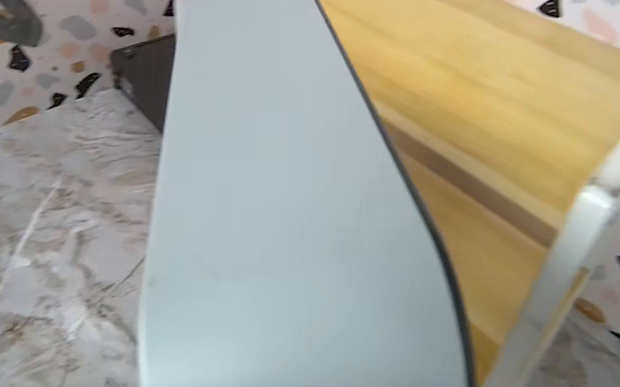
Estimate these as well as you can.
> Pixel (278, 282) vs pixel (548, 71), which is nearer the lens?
Pixel (278, 282).
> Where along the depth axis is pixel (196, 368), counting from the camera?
Approx. 0.065 m.
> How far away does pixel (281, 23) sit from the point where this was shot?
Approx. 0.131 m.
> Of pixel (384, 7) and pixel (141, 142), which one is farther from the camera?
Pixel (141, 142).
